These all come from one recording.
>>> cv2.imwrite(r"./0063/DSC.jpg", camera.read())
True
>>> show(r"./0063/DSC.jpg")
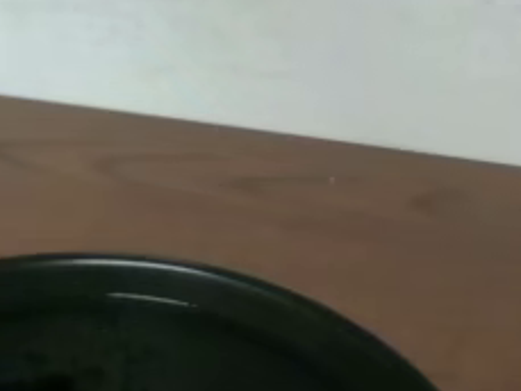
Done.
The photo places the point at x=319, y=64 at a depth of 604 mm.
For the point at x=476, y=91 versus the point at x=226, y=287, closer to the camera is the point at x=226, y=287.
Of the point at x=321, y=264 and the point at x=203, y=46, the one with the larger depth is the point at x=203, y=46.
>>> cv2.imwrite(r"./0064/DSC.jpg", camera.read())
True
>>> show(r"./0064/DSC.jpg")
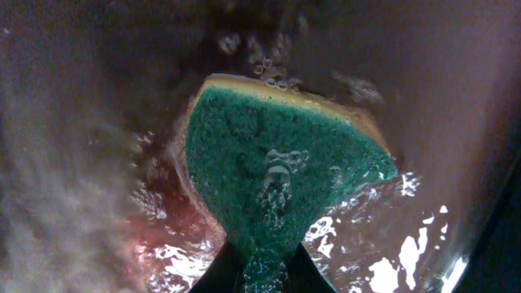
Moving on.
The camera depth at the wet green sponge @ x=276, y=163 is 74 mm.
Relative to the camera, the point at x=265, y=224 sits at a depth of 73 mm.
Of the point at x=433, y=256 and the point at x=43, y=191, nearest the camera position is the point at x=43, y=191.
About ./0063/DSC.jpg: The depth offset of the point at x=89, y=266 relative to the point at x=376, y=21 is -177 mm.
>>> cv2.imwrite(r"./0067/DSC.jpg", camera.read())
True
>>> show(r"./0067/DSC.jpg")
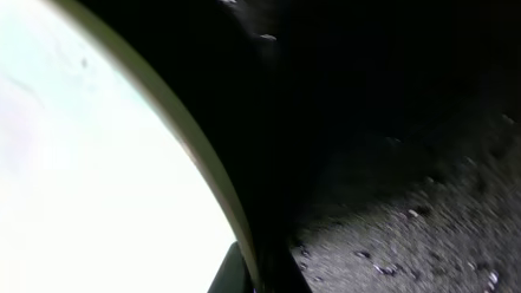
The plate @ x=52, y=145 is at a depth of 106 mm.
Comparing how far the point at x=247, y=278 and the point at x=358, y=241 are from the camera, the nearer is the point at x=247, y=278.
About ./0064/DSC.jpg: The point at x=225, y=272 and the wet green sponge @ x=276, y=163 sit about 31 mm from each other.
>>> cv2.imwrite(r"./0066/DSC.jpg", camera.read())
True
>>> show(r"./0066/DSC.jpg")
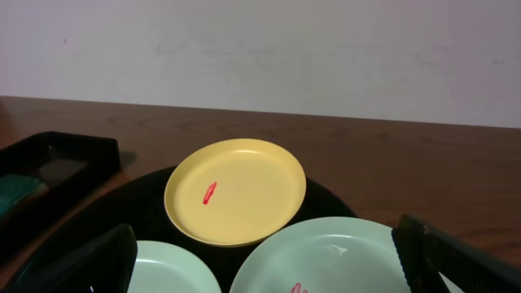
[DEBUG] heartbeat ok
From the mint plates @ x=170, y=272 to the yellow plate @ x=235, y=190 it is 131 mm.
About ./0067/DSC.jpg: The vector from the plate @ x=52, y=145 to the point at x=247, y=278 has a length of 69 mm.
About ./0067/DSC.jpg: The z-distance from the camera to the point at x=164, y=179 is 101 mm.
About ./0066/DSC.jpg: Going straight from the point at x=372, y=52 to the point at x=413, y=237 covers 529 mm.
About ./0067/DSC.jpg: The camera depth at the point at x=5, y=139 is 109 mm.
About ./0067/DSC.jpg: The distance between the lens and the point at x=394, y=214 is 91 mm.
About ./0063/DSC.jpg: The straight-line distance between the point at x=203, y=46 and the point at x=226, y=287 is 282 mm.
